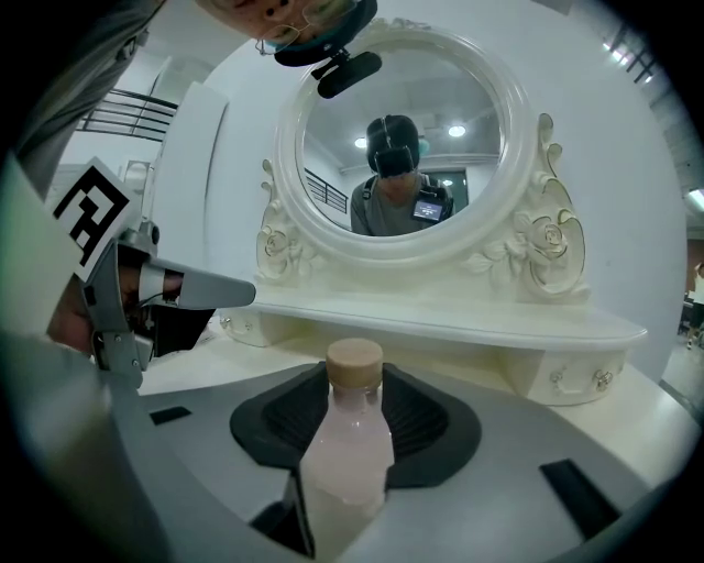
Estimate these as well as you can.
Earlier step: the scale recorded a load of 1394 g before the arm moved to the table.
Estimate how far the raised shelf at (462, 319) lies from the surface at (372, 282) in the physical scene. 15.8 cm
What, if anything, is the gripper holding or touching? A bottle with a wooden-looking stopper.
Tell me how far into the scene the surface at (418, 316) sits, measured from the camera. 16.6 cm
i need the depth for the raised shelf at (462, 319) 15.3 cm
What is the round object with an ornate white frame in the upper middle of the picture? A mirror.
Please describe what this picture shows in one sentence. A fisheye view shows a gripper around a bottle with a wooden-looking stopper in front of a white vanity table with an ornate round mirror, in which a person wearing a head-mounted device is reflected.
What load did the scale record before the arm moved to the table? 1394 g.
